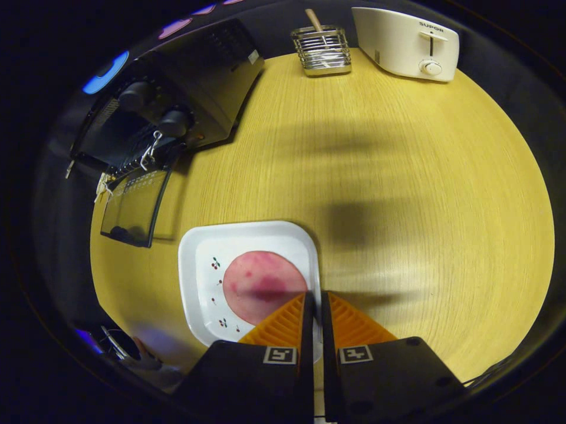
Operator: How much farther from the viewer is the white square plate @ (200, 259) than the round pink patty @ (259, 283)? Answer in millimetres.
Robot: 31 mm
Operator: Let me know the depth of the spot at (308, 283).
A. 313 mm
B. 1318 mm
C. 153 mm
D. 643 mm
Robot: C
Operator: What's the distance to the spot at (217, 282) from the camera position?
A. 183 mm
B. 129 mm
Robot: A
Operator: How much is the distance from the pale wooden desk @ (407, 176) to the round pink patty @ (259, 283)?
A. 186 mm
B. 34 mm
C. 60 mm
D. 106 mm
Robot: A
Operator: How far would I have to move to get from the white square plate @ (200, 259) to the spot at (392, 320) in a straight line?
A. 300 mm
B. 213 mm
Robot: B
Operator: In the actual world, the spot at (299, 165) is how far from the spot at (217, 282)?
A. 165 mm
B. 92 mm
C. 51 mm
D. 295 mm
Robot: A
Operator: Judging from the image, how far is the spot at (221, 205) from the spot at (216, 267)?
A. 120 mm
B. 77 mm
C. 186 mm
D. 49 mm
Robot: B
